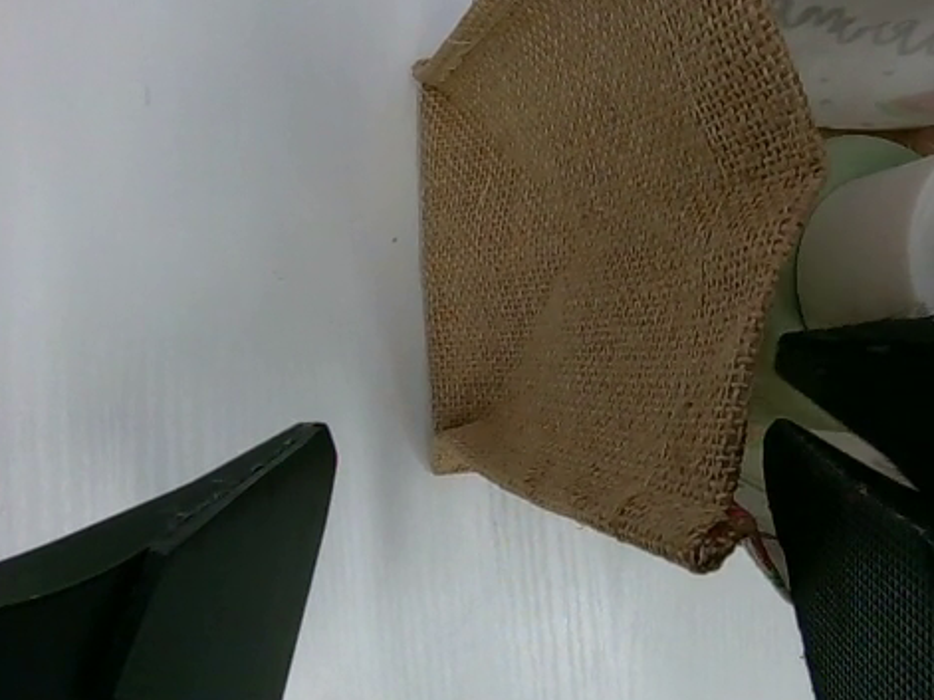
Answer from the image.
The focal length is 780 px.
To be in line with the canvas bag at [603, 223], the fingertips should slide 1.6 cm to the right.
